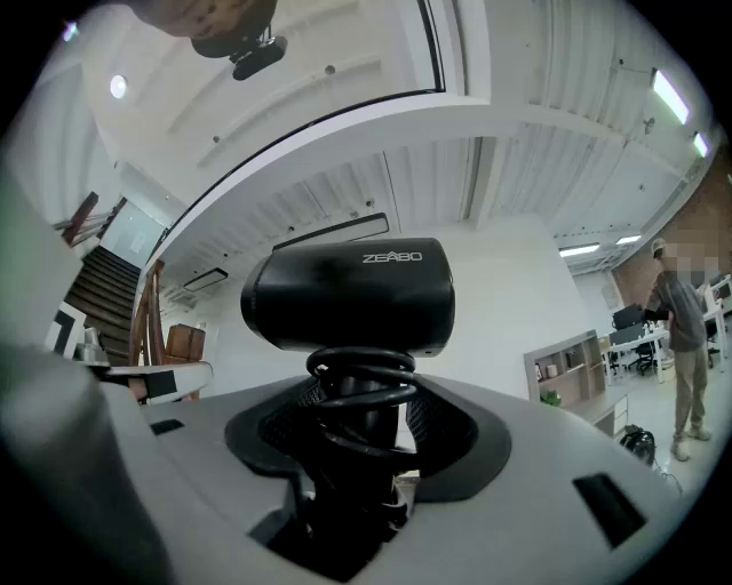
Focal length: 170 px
Q: So how far is point (273, 145) from point (280, 213), in m? Tell me briefly.
A: I get 0.7 m.
Q: Which one is less deep in the scene, point (273, 145) or point (404, 231)? Tell me briefly.
A: Point (273, 145), by the look of it.
Q: Is the distance from the camera to point (280, 213) greater than the distance to point (219, 251)? (yes/no)
A: no
Q: What distance is point (379, 189) from the camera at, in m? Tell me briefly.
A: Somewhere near 1.4 m.
